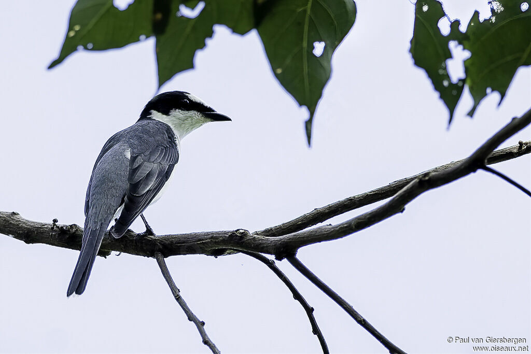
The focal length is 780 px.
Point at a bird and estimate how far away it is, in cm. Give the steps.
Location: (136, 172)
Opposite edges: (66, 294), (187, 92)
Apparent span = sqrt((187 - 66)^2 + (294 - 92)^2) = 235 px
Real span ≈ 16.5 cm
Depth = focal length * real span / apparent span = 780 * 16.5 / 235 = 54.8 cm
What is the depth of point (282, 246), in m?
0.38
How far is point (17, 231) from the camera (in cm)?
46.8
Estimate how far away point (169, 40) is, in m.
0.27
